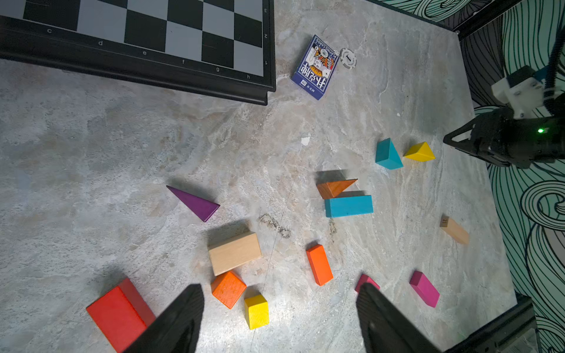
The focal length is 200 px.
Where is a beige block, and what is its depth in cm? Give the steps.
Pixel: (238, 250)
Edge pixels: (228, 239), (240, 265)
Apparent size = √((240 - 228)² + (265 - 239)²) = 29 px
Actual size ≈ 3.2 cm
Distance from the camera = focal length × actual size / apparent size = 200 × 3.2 / 29 = 22.1 cm
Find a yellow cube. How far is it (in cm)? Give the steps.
Pixel: (256, 303)
Edge pixels: (245, 315), (268, 308)
Apparent size = √((268 - 245)² + (315 - 308)²) = 24 px
Actual size ≈ 2.8 cm
Distance from the camera = focal length × actual size / apparent size = 200 × 2.8 / 24 = 23.3 cm
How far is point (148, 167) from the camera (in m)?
0.240
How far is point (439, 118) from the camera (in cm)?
47.5
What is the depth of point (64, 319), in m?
0.196
